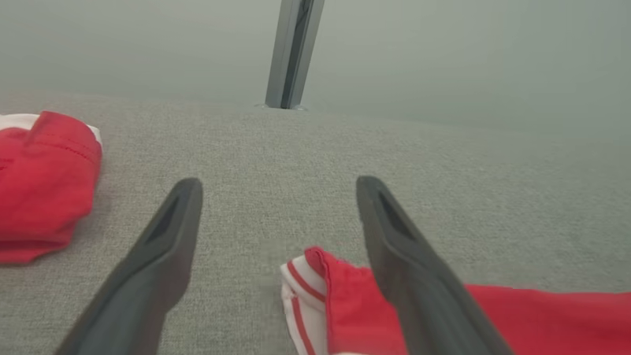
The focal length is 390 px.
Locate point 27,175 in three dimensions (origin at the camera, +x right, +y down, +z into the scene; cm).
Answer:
(-14.2, -0.1, 17.9)

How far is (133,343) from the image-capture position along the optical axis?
61 mm

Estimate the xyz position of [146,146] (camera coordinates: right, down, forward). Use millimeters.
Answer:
(-136, -24, 300)

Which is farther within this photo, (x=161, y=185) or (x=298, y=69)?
(x=298, y=69)

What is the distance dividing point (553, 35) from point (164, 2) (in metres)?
0.713

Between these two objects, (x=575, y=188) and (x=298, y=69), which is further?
(x=298, y=69)

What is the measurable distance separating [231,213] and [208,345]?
0.300 ft

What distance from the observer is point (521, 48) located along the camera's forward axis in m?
0.758

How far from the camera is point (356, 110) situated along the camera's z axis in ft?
2.566

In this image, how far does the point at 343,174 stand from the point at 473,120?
0.618 meters

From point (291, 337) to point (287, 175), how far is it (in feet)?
0.454

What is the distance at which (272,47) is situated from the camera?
66.2 cm

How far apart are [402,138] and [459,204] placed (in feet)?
0.390

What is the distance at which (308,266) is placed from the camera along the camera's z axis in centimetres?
21.2

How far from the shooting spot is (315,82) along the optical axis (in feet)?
2.405

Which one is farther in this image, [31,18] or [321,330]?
[31,18]

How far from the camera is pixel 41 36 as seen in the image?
57.3 cm

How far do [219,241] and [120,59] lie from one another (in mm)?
532

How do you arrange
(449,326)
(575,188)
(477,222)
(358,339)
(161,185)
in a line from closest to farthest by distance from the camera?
(449,326) → (358,339) → (161,185) → (477,222) → (575,188)

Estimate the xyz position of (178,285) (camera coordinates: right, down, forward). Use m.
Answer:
(-0.028, 0.022, 0.079)

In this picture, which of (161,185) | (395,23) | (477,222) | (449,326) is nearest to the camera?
(449,326)

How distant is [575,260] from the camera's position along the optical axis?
0.292m

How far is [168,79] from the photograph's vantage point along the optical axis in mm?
659
